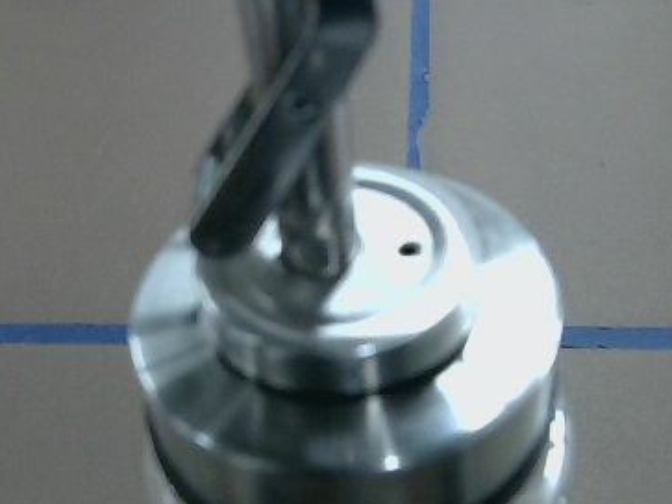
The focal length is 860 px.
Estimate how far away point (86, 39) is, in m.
0.477
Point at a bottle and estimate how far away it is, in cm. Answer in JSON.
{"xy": [345, 336], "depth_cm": 9.0}
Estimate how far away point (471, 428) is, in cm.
9.2
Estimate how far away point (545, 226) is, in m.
0.351
